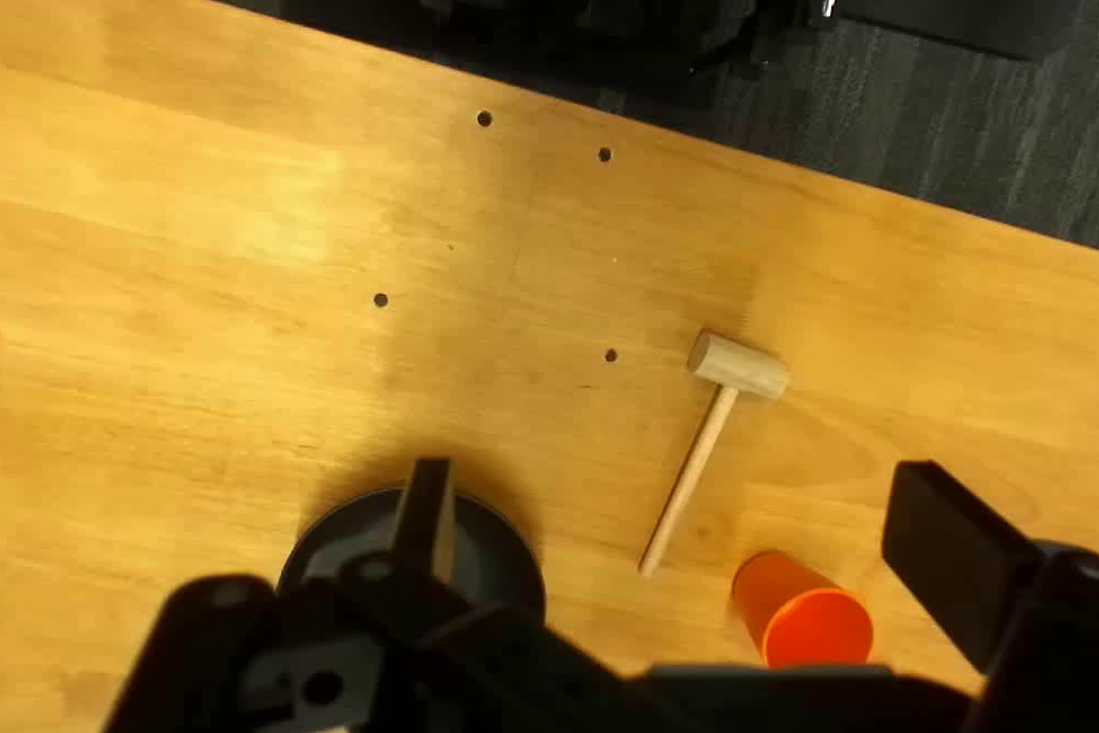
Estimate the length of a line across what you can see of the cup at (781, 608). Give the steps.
Real span ≈ 8.4 cm
Opposite edges: (737, 610), (863, 605)
Span in the image = √((863 - 737)² + (610 - 605)²) = 126 px
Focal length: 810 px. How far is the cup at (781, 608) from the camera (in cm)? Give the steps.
Depth = focal length · real span / span in the image = 810 · 8.4 / 126 = 54.0 cm
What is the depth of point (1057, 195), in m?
1.532
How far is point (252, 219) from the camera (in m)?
0.515
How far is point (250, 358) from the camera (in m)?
0.534
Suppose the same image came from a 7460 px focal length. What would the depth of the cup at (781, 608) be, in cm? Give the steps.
Depth = focal length · real span / span in the image = 7460 · 8.4 / 126 = 497.3 cm
